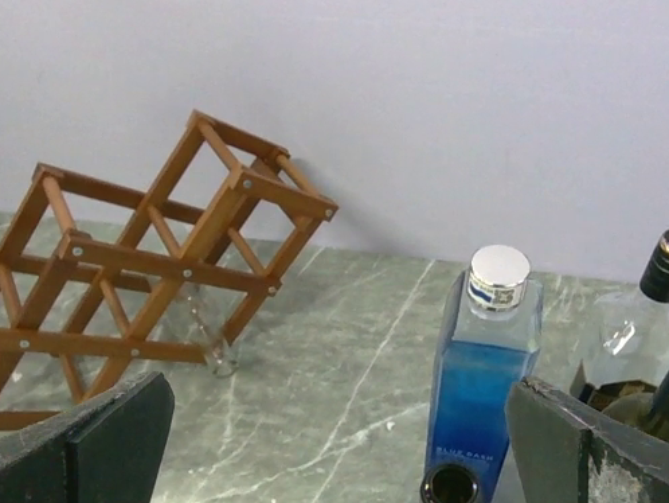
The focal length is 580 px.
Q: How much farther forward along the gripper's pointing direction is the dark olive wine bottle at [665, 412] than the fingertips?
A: Approximately 0.097 m.
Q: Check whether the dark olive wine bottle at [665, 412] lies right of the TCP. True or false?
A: true
